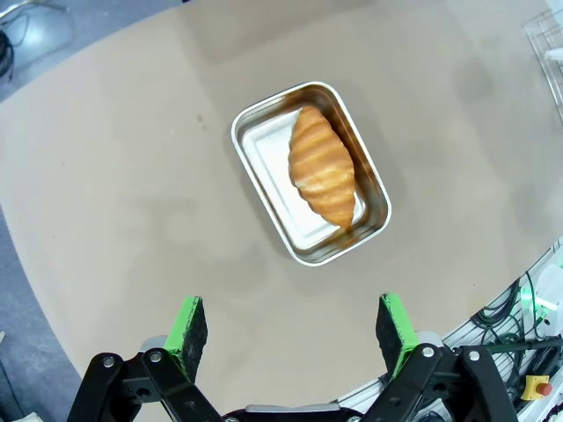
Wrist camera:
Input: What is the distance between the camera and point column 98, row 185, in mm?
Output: Approximately 349 millimeters.
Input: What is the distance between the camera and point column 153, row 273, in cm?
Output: 36.4 centimeters from the camera.
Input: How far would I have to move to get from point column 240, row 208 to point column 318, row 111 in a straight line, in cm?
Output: Straight line: 14.6 centimeters.
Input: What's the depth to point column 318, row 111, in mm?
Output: Looks like 351 millimeters.
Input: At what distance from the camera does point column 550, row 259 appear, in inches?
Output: 22.4 inches or so.
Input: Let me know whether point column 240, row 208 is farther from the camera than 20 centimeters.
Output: Yes.
